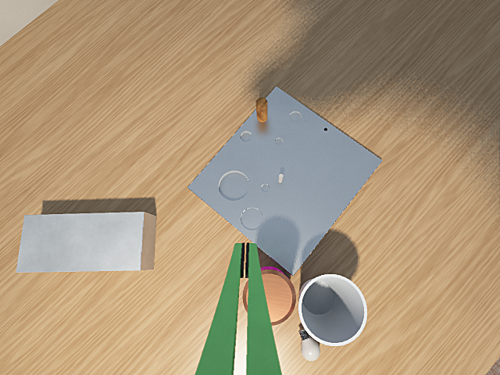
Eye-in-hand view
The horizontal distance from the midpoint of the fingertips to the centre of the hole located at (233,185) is 10.7 centimetres.
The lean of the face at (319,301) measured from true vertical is 90°.
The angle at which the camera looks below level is 76°.
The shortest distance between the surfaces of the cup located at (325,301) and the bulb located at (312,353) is 1.5 centimetres.
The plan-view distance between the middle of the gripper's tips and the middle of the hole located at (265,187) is 9.6 centimetres.
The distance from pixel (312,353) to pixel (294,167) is 24.9 centimetres.
